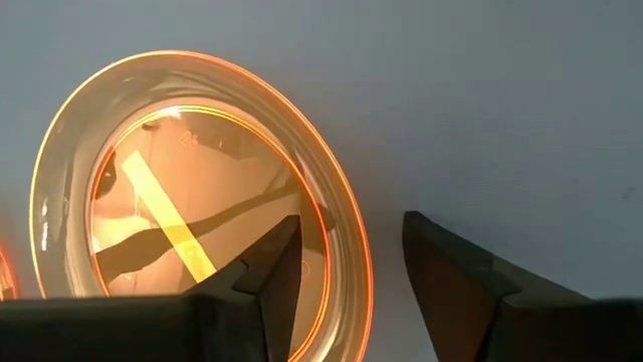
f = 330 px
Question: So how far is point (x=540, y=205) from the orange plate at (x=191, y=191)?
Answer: My estimate is 12.6 cm.

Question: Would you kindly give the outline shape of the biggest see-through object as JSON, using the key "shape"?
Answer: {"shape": "round"}

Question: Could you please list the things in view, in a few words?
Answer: Translucent orange plate, yellow strip, another orange rim, black gripper fingers, grey surface

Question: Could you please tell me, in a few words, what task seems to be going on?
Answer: Possibly picking up a translucent plate

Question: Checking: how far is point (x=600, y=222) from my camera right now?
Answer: It's 9.4 cm away.

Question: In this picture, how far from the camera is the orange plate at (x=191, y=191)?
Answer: That's 13.6 cm.

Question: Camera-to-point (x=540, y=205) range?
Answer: It's about 9.8 cm away.

